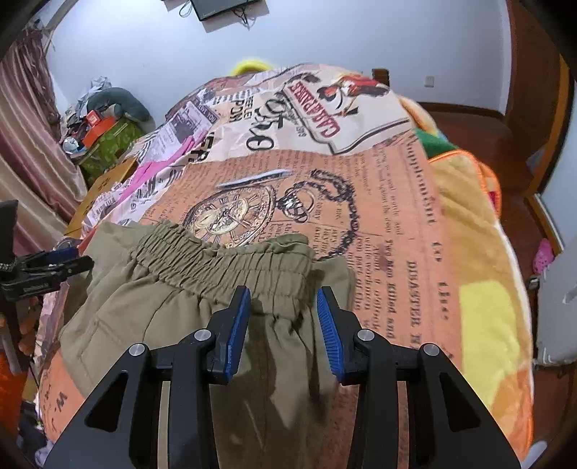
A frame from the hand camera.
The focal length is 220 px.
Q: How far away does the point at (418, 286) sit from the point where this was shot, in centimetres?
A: ~16.8 cm
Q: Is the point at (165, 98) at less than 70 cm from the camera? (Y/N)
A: N
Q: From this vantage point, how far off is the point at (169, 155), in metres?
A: ~0.550 m
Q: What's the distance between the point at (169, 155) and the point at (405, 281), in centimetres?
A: ~63.9 cm
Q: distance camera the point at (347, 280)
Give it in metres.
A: ~0.152 m
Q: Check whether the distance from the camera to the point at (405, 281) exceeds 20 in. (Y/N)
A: N
